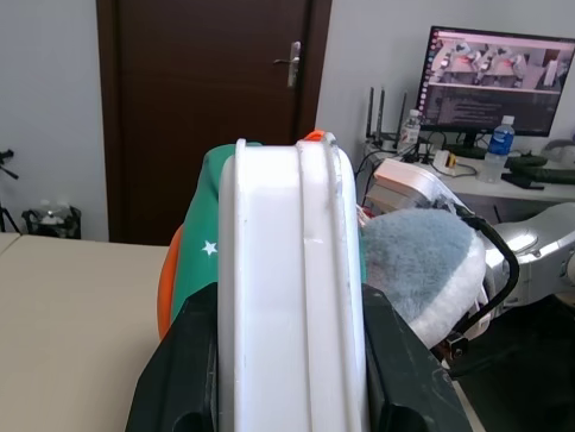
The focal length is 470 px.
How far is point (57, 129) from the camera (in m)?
2.092
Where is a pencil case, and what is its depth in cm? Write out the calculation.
Pixel: (288, 312)
Edges: (218, 317), (362, 309)
Apparent span = sqrt((362 - 218)^2 + (317 - 309)^2) = 144 px
Actual span: about 2.8 cm
Depth = focal length * actual span / apparent span = 470 * 2.8 / 144 = 9.1 cm
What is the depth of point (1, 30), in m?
1.909
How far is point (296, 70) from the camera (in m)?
1.999
